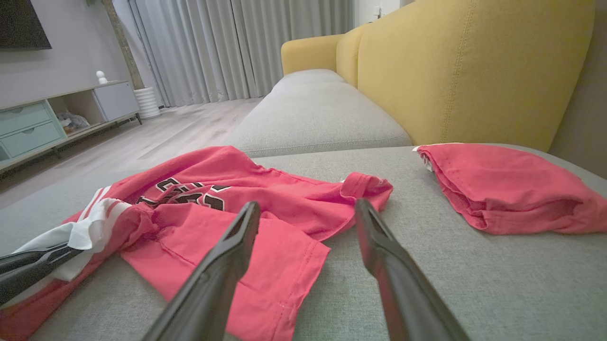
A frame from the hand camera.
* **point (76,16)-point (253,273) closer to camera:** point (253,273)
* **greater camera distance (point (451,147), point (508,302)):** point (451,147)
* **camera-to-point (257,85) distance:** 348 cm
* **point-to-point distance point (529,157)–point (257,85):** 367 cm
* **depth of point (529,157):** 28 cm
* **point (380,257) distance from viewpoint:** 8 cm
